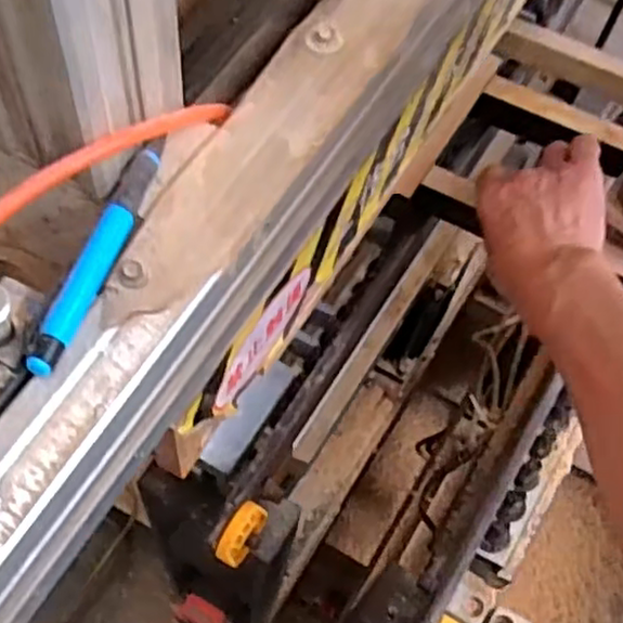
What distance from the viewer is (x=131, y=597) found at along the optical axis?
1386 millimetres

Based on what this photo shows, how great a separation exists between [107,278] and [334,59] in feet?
0.51

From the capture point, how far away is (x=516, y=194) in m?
0.55

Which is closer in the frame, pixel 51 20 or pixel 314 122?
pixel 51 20

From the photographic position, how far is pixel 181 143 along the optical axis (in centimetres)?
33.8

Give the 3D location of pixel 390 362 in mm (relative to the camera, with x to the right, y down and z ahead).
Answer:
(104, 75, 1036)

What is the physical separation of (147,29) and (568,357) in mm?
285

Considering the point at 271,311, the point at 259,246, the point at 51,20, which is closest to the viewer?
the point at 51,20

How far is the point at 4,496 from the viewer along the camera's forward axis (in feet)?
0.81

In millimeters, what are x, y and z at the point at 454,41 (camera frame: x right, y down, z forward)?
(87, -165, 528)

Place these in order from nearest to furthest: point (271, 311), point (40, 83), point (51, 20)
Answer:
point (51, 20), point (40, 83), point (271, 311)

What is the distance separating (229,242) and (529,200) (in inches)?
11.23

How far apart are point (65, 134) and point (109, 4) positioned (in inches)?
1.96

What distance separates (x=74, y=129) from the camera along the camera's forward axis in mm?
286

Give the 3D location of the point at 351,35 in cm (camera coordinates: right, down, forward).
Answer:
(1.6, -12.4, 38.0)

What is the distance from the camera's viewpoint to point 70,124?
0.937 ft

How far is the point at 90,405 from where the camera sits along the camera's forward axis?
0.900 ft

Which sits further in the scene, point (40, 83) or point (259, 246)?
point (259, 246)

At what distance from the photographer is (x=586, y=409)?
41.7 centimetres

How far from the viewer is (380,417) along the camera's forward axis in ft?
3.53

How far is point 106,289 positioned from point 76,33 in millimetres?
88
